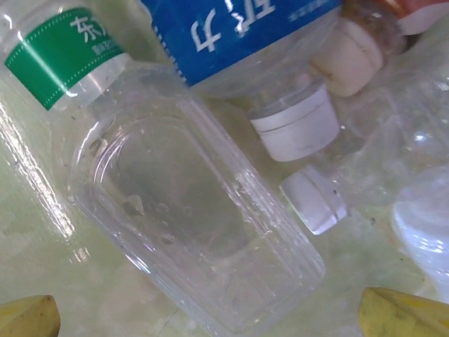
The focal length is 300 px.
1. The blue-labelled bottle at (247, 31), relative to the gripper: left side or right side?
right
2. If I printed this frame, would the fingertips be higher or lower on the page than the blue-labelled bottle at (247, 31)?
lower
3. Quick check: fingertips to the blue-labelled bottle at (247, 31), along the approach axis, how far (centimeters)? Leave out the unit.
2.7
